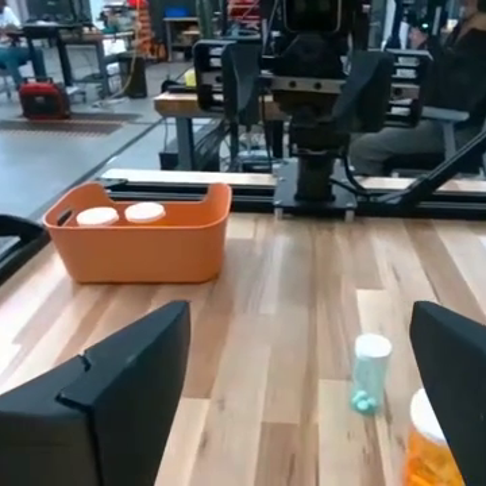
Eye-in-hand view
- Say how far the tool tip is from the round white cap at pixel (424,420).
- 7.5 inches
